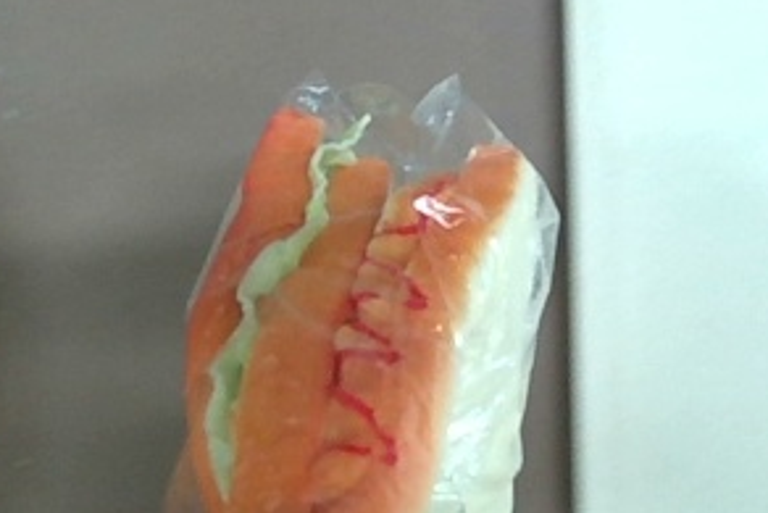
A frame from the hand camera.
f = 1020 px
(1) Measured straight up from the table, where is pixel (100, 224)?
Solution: around 0.0 cm
